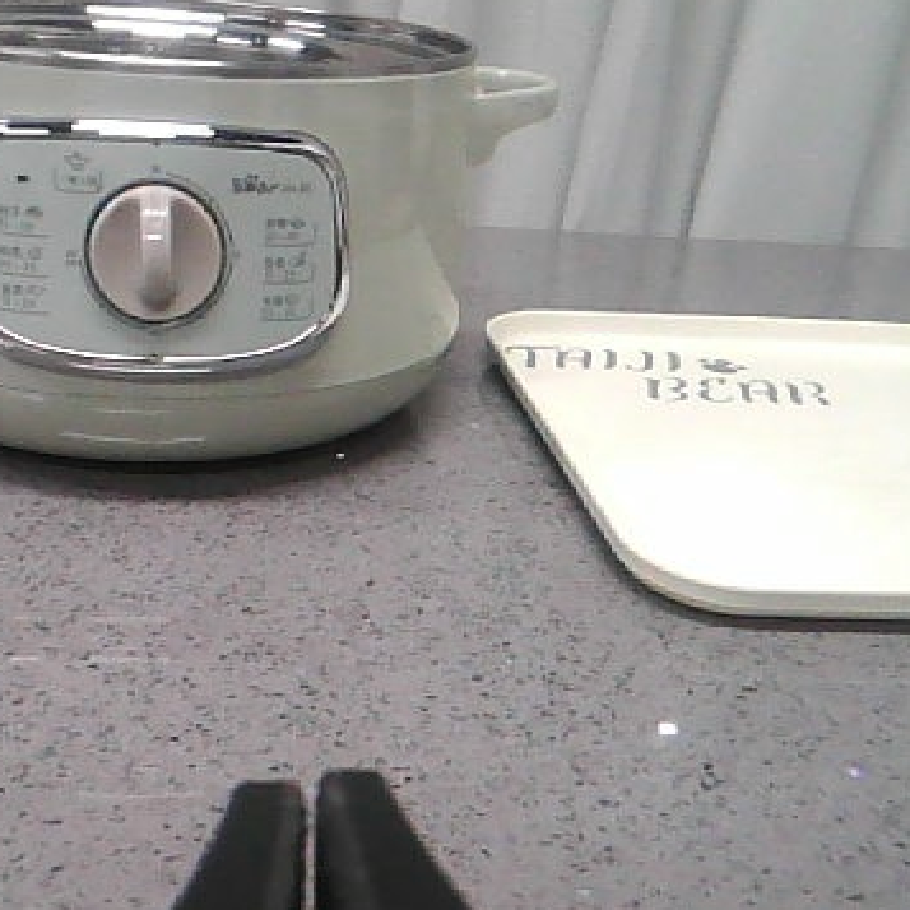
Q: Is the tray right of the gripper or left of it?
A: right
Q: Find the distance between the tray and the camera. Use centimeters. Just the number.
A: 46.2
